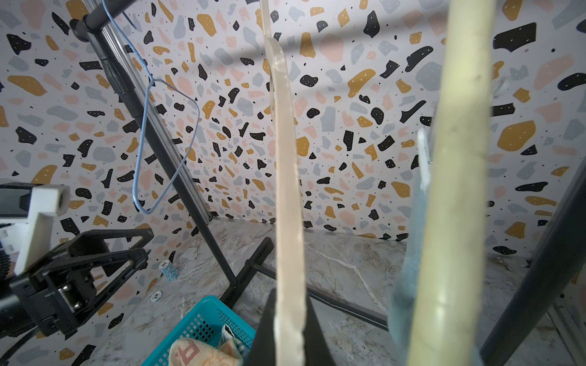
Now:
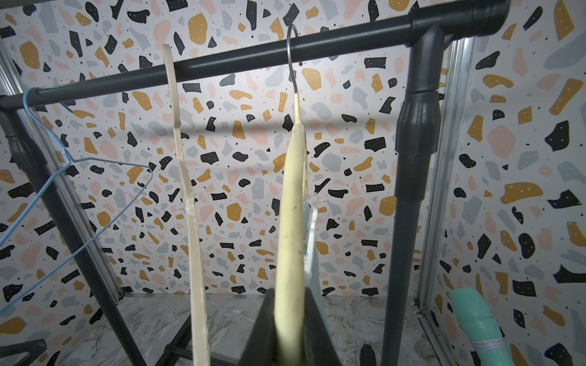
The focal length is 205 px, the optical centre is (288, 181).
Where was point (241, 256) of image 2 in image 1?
[308, 193]
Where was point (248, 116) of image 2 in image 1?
[319, 24]
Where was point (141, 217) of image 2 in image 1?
[218, 151]
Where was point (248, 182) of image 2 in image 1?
[317, 112]
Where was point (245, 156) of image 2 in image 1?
[315, 80]
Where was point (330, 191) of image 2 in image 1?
[422, 119]
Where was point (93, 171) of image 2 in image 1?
[177, 108]
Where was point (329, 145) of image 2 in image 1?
[431, 50]
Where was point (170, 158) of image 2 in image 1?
[238, 90]
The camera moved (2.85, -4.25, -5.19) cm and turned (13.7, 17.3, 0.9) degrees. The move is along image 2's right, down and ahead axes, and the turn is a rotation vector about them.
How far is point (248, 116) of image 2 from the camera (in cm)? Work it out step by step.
In image 1: (319, 24)
Lens distortion: small, but non-square pixels can throw off triangulation
Estimated depth ≈ 59.6 cm
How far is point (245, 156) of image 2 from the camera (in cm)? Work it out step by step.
In image 1: (315, 80)
Lens distortion: small, but non-square pixels can throw off triangulation
Estimated depth ≈ 63.5 cm
